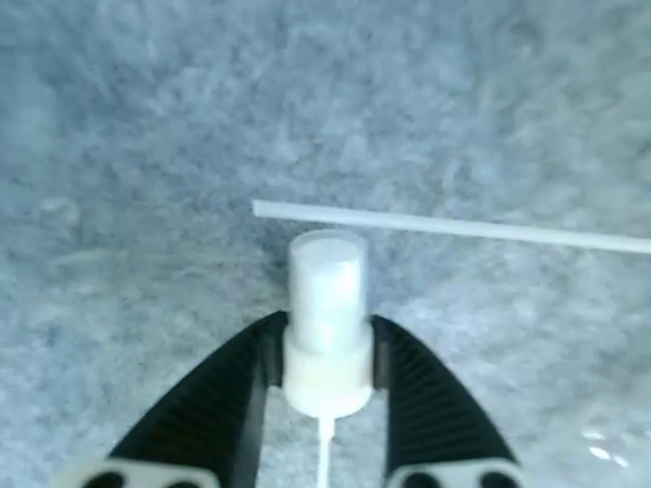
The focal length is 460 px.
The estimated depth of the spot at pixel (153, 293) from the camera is 125 millimeters.
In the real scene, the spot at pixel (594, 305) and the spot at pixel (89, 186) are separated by 130 millimeters, point to point.
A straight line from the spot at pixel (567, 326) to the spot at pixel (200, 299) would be 98 millimeters long.
